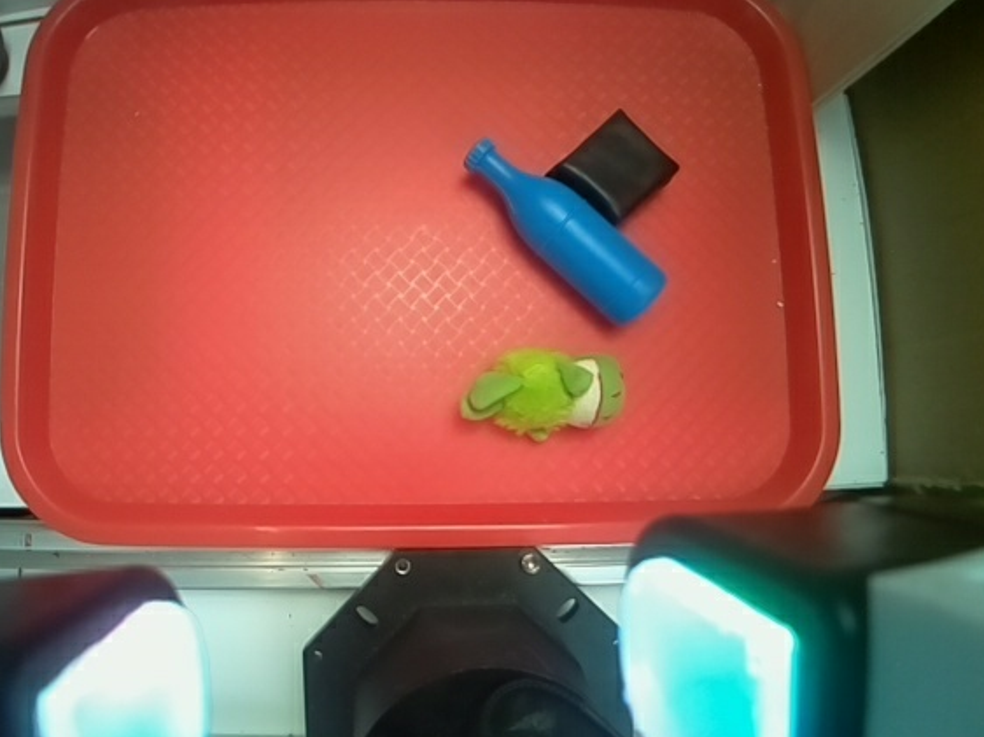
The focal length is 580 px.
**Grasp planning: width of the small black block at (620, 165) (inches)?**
1.8 in

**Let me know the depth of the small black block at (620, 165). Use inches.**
10.5 in

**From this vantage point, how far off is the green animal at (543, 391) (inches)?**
9.8 in

